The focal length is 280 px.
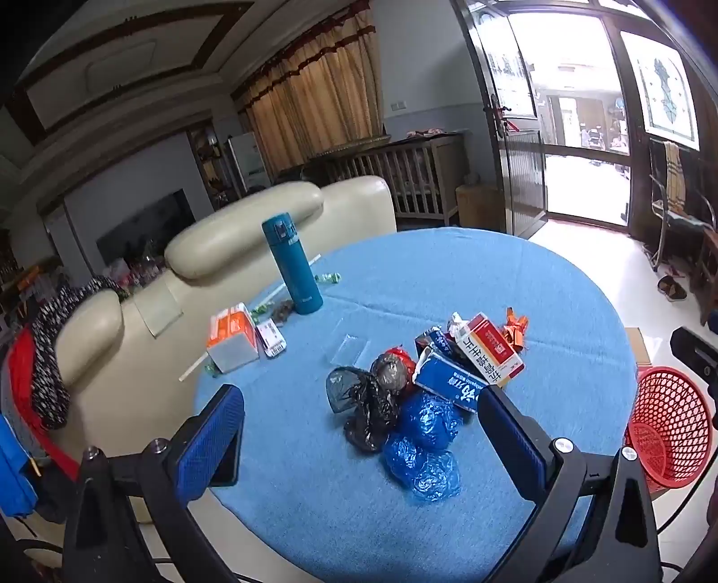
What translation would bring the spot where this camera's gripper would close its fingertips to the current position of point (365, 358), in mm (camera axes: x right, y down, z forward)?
(10, 43, 290)

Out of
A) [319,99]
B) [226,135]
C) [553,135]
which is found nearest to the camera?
[553,135]

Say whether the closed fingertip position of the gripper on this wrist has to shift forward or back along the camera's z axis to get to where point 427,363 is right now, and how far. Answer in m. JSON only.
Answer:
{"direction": "forward", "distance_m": 0.153}

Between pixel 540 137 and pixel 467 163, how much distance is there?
30.93 inches

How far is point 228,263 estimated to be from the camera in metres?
0.74

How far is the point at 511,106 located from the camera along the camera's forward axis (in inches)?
50.82

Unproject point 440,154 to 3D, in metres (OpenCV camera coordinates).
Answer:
(0.651, -1.212, 1.871)

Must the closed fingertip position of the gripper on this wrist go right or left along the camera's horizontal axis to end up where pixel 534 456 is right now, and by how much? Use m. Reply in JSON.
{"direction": "right", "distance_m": 0.052}

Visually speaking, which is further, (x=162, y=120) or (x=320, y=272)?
(x=162, y=120)

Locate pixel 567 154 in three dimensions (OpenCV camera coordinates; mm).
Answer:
(1835, -1351, 1610)

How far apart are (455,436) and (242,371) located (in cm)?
37.7

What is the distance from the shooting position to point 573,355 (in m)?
0.30

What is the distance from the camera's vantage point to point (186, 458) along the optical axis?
58mm

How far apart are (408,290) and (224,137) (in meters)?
4.79

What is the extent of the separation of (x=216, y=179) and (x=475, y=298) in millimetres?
4700

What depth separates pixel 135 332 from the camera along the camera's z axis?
562 mm

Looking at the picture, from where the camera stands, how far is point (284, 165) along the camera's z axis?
3824 millimetres

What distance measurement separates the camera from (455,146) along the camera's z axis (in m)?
1.99

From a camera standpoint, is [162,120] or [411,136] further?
[162,120]

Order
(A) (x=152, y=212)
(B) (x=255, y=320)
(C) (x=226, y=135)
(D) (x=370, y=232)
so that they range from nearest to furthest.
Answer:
(B) (x=255, y=320) < (D) (x=370, y=232) < (A) (x=152, y=212) < (C) (x=226, y=135)

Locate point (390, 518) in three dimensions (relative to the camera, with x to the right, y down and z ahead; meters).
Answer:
(0.031, 0.208, 0.214)

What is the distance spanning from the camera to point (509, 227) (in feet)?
5.39

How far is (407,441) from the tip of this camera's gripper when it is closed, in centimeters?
17.6

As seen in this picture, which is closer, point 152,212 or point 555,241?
point 555,241

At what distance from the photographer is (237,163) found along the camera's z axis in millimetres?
3744

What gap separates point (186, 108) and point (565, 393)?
5296mm

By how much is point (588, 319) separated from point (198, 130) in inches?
202.08
